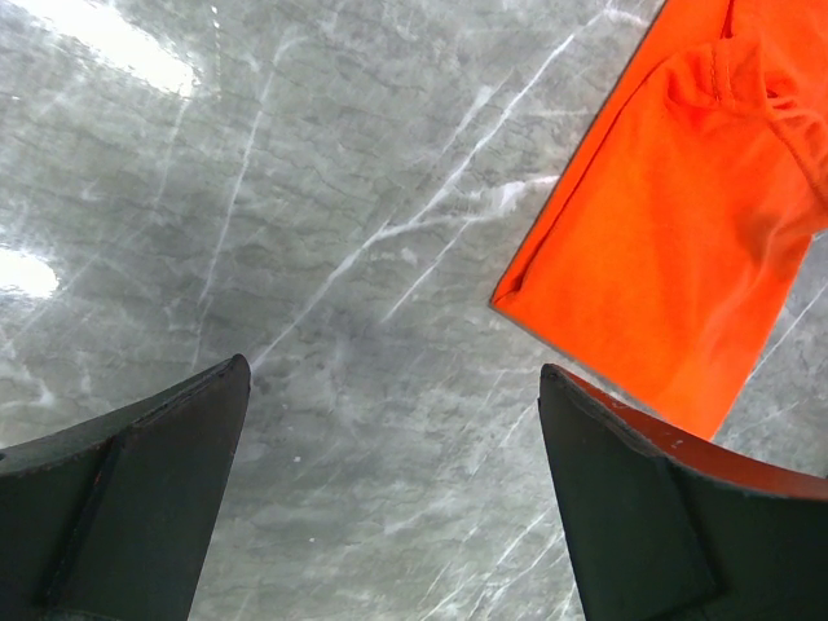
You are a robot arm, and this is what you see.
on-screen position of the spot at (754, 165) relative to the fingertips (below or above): above
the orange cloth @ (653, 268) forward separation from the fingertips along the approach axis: 105 mm
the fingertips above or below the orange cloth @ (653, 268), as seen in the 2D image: below
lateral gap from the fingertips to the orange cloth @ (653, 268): 130 mm right
